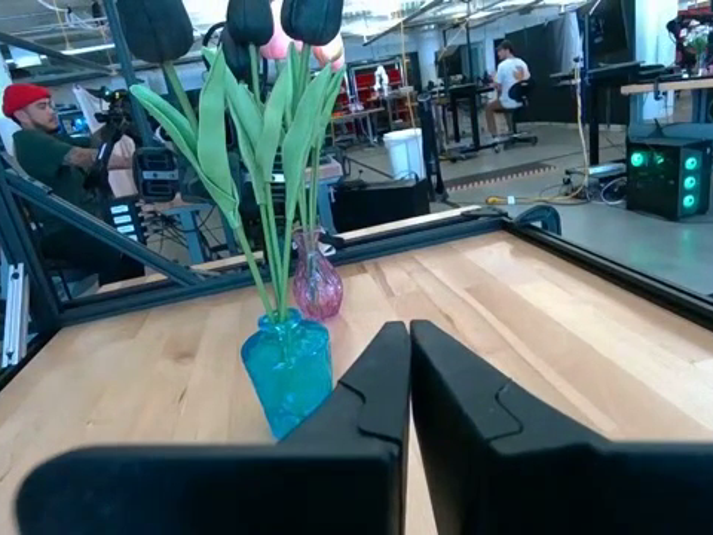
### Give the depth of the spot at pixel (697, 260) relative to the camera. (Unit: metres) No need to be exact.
2.48 metres

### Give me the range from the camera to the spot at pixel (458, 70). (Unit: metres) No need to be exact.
4.89 metres

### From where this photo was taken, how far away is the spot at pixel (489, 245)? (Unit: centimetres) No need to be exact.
73 centimetres

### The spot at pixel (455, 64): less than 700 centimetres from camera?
yes

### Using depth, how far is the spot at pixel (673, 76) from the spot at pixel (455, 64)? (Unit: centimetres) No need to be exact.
215 centimetres

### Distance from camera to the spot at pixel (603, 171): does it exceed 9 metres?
no

